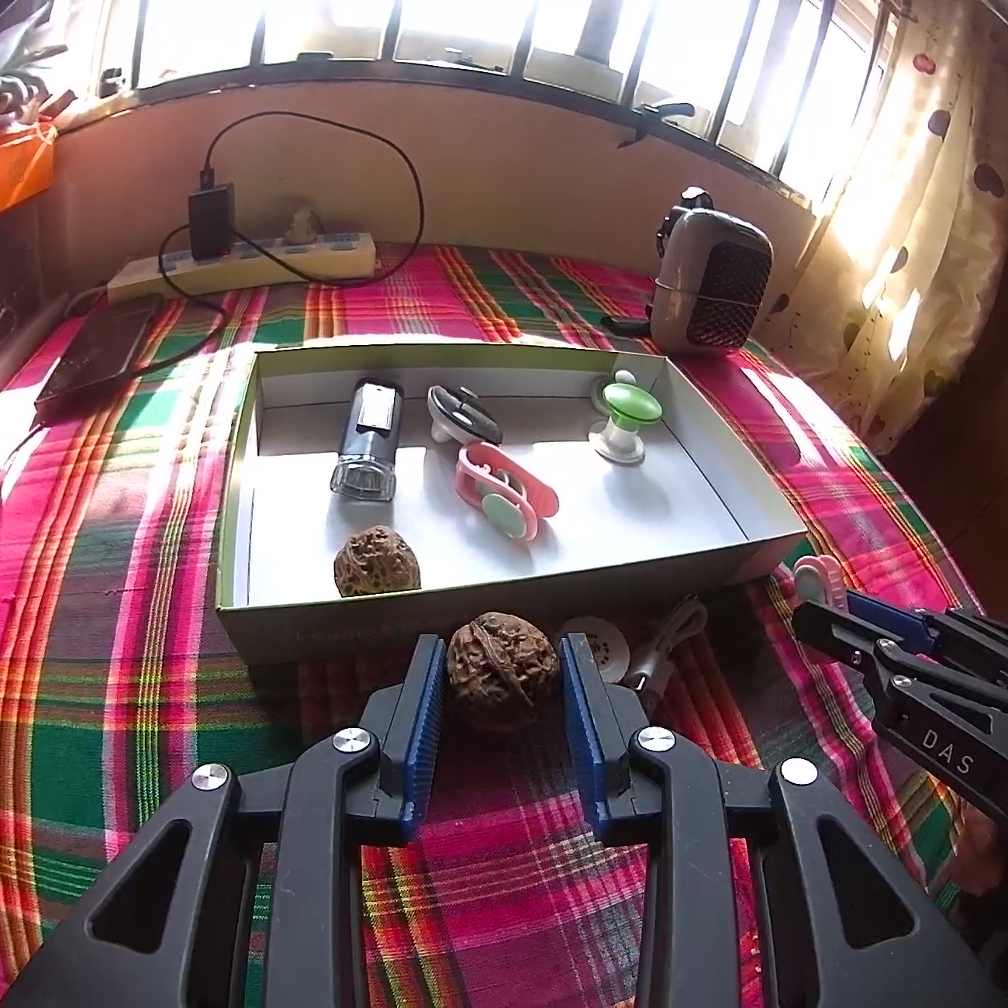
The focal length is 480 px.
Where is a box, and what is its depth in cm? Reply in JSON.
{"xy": [670, 526], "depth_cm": 22.6}
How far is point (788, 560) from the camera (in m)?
0.23
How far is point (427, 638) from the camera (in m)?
0.12
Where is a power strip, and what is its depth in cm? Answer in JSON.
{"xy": [334, 257], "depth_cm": 34.6}
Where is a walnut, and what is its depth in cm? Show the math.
Pixel: (502, 666)
Opposite edges: (473, 619), (531, 722)
Apparent size = √((531 − 473)² + (722 − 619)²) = 118 px
Real size ≈ 2.9 cm
Distance from the camera = focal length × real size ÷ apparent size = 480 × 2.9 ÷ 118 = 11.8 cm
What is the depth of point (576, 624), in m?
0.16
